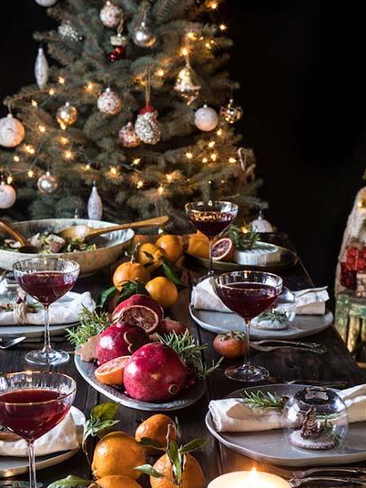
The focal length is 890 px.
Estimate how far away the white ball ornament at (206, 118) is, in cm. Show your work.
Edge pixels: (206, 104), (206, 132)
Real size across the view ≈ 11.8 cm
Apparent size = 132 − 104 = 28 px
Depth = focal length × real size / apparent size = 890 × 11.8 / 28 = 375.1 cm
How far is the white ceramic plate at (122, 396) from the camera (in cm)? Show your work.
Edge pixels: (74, 364), (205, 391)
Real size across the view ≈ 22.9 cm
Apparent size = √((205 − 74)² + (391 − 364)²) = 134 px
Depth = focal length × real size / apparent size = 890 × 22.9 / 134 = 152.1 cm
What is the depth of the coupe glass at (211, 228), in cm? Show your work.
Edge pixels: (211, 200), (211, 275)
Real size across the view ≈ 19.8 cm
Apparent size = 275 − 200 = 75 px
Depth = focal length × real size / apparent size = 890 × 19.8 / 75 = 235.0 cm
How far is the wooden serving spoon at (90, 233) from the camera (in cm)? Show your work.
Edge pixels: (58, 235), (166, 223)
Real size across the view ≈ 31.9 cm
Apparent size = √((166 − 58)² + (235 − 223)²) = 109 px
Depth = focal length × real size / apparent size = 890 × 31.9 / 109 = 260.5 cm
